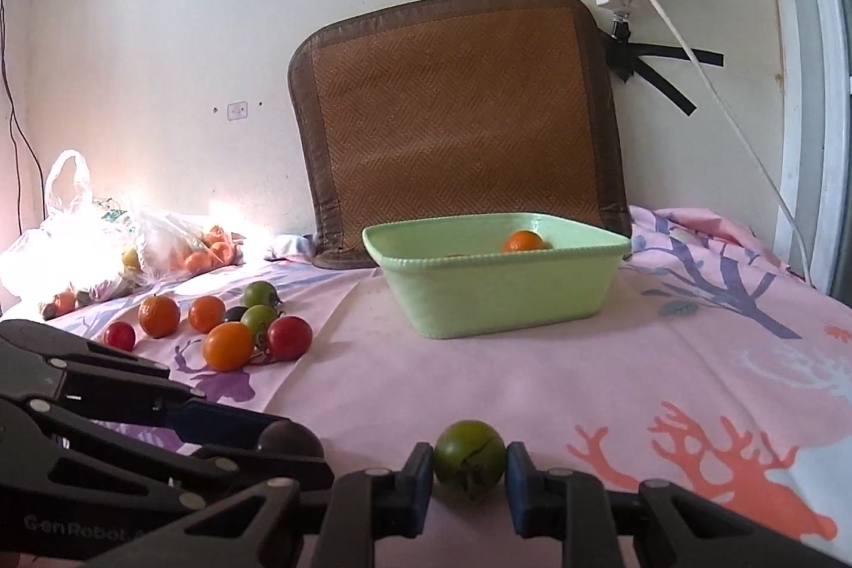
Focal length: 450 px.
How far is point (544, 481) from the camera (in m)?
0.104
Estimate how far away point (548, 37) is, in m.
0.418
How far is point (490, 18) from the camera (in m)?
0.414
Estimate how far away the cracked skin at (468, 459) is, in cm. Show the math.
Actual size ≈ 2.3 cm
Edges: (455, 489), (485, 423)
Size in the image = √((485 - 455)² + (489 - 423)²) = 72 px
Distance from the camera = focal length × actual size / size in the image = 450 × 2.3 / 72 = 14.4 cm
